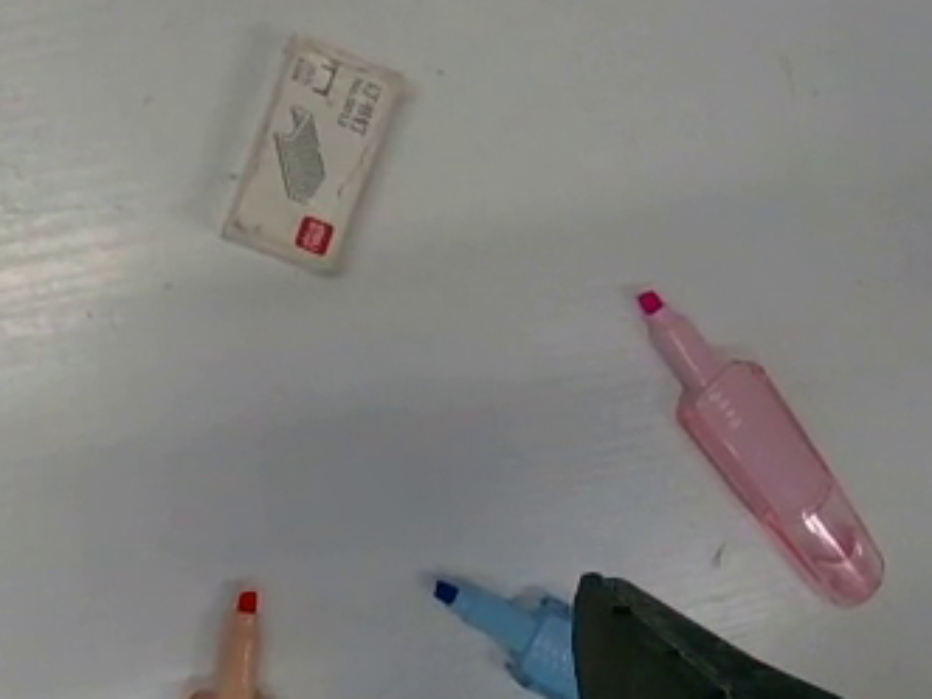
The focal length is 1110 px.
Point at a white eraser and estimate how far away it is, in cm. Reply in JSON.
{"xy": [333, 102], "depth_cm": 28.1}
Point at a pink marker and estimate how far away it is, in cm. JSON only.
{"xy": [736, 412], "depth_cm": 31.5}
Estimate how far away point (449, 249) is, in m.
0.305
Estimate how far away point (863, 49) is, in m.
0.316
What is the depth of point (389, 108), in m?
0.283
